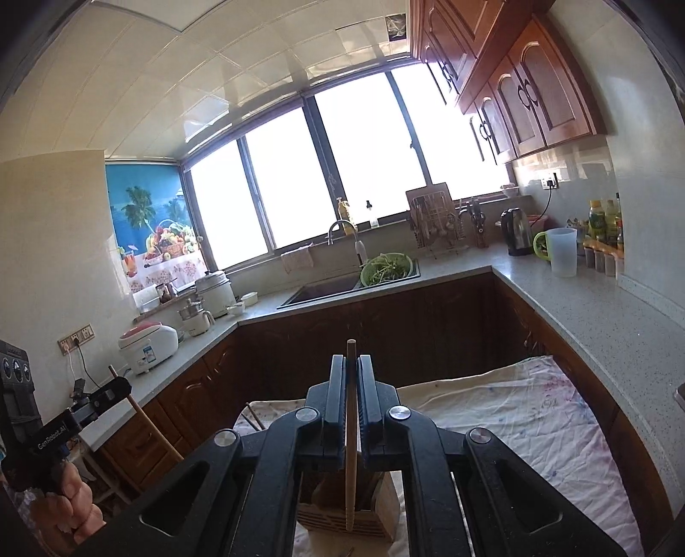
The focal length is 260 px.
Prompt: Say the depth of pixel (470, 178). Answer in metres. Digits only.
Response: 1.593

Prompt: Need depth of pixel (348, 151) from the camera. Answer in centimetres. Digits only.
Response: 174.5

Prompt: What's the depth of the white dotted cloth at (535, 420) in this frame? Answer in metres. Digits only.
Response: 0.344

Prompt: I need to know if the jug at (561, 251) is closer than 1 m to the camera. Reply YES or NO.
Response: YES

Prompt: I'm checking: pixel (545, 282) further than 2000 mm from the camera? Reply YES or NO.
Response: NO

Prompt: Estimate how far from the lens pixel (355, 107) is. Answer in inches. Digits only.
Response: 63.9

